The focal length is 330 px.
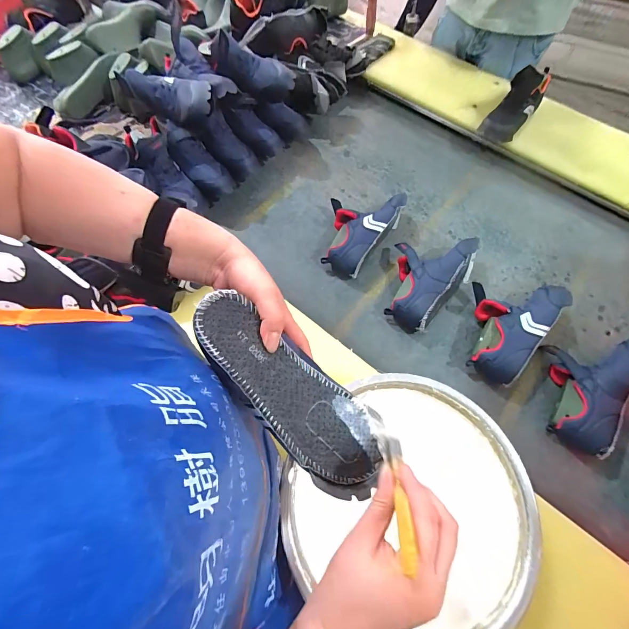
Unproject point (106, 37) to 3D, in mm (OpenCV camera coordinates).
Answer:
(-547, -730, 868)

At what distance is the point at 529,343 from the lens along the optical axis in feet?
2.032

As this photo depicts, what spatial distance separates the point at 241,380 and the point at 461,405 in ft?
1.182

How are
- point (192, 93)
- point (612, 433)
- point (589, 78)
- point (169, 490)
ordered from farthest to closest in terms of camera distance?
point (589, 78) > point (192, 93) > point (612, 433) > point (169, 490)

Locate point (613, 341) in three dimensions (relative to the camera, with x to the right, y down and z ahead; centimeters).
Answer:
(64.8, 5.8, 71.6)

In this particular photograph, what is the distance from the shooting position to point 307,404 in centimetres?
32.1

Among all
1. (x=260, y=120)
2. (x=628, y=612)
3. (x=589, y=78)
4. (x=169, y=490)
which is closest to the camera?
(x=169, y=490)

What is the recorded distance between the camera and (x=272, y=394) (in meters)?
0.316

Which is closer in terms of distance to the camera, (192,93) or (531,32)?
(192,93)

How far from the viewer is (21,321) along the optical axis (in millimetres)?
167

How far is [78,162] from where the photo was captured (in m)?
0.314

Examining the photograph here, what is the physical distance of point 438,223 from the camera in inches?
32.61

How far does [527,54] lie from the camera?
0.952m

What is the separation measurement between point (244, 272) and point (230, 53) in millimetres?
683

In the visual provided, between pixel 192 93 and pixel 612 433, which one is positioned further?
pixel 192 93

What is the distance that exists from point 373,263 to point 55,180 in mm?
606

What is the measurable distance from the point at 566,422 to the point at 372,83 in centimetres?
104.5

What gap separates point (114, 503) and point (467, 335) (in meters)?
0.703

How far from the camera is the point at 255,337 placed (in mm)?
322

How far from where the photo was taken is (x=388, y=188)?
88.9cm

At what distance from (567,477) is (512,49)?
1119 millimetres

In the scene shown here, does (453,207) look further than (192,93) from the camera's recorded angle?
Yes

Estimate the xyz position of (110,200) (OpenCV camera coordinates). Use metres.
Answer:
(-0.192, -0.107, 0.311)
